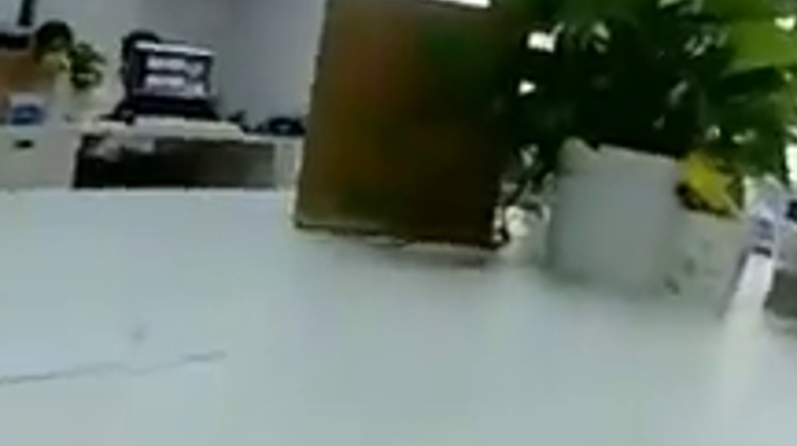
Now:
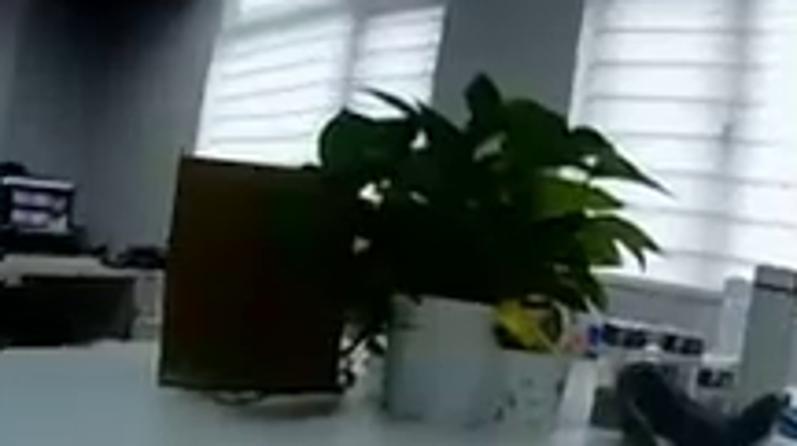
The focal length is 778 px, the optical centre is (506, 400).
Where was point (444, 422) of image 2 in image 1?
[613, 285]
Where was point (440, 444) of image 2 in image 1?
[608, 308]
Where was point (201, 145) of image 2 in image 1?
hidden
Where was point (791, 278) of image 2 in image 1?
out of view
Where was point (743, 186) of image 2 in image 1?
out of view
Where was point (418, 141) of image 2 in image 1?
out of view
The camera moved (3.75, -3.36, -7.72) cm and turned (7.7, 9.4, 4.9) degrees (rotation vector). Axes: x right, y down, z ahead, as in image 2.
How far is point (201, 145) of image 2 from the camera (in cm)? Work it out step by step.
Same point in image 1: hidden, so can't triangulate
Estimated depth ≈ 384.3 cm
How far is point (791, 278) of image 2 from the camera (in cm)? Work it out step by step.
Same point in image 1: out of view, so can't triangulate
Estimated depth ≈ 93.7 cm
